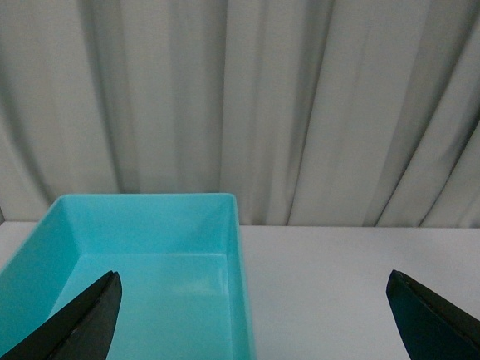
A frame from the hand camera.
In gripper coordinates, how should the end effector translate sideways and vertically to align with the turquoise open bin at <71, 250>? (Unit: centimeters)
21.7 left, then 22.0 down
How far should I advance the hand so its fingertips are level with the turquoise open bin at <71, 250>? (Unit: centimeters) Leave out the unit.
29.4
